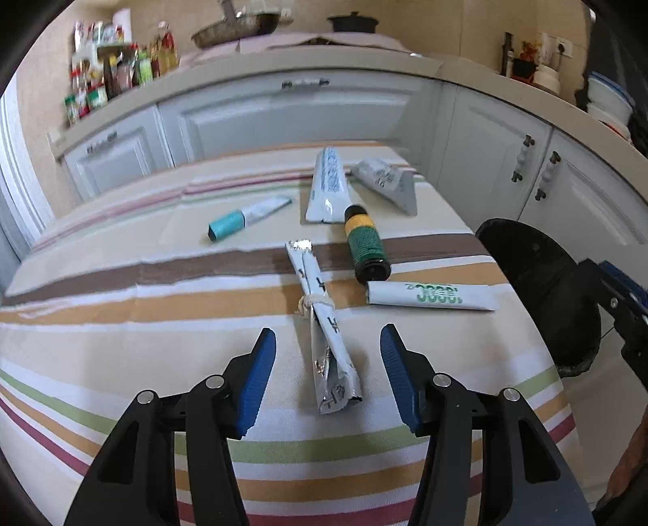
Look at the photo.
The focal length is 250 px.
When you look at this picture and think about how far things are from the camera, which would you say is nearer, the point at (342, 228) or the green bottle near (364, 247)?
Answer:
the green bottle near (364, 247)
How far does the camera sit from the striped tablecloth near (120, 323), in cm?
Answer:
roughly 13.8 centimeters
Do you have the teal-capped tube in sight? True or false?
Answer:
true
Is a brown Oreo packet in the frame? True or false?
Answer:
false
